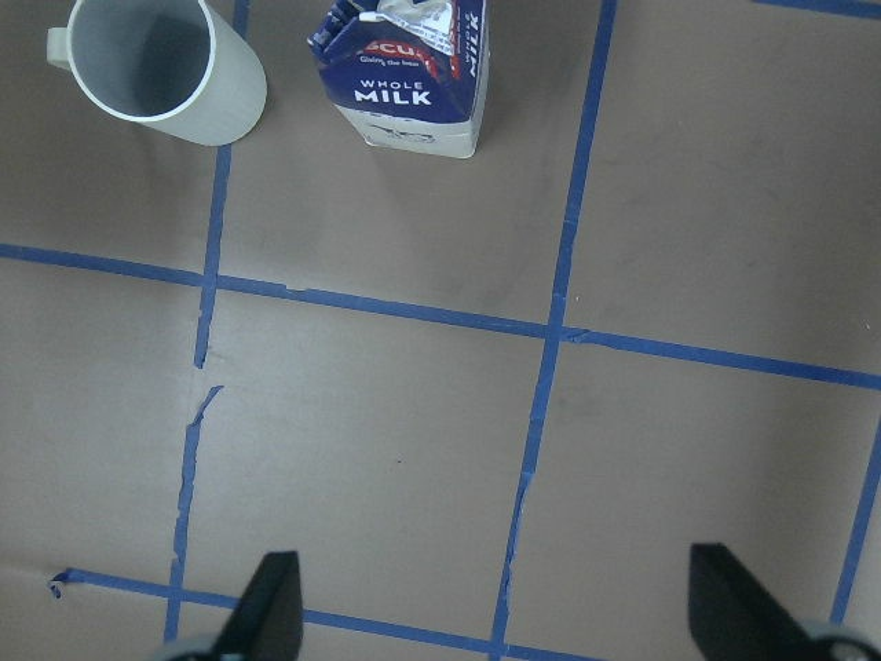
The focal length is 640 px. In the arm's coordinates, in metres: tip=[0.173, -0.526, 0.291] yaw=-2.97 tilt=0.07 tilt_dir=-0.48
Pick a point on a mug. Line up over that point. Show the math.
Mug: at (163, 65)
Going straight down, the gripper lands at: (484, 390)
Gap right in the picture ≈ -0.212 m
Gap up in the picture ≈ 0.227 m
Picture right, in the arm's axes = (cos(yaw), sin(yaw)) = (cos(-2.97), sin(-2.97)) = (-0.985, -0.171)
Picture up, in the arm's axes = (-sin(yaw), cos(yaw)) = (0.171, -0.985)
Move = gap right * picture right + gap up * picture up = -0.212 * (-0.985, -0.171) + 0.227 * (0.171, -0.985) = (0.248, -0.187) m
Goal = tip + move = (0.173, -0.526) + (0.248, -0.187) = (0.421, -0.713) m
Distance to move = sqrt(0.248^2 + (-0.187)^2) = 0.311 m
Lined up to begin with (within 0.02 m)? 0.311 >= 0.02, so no
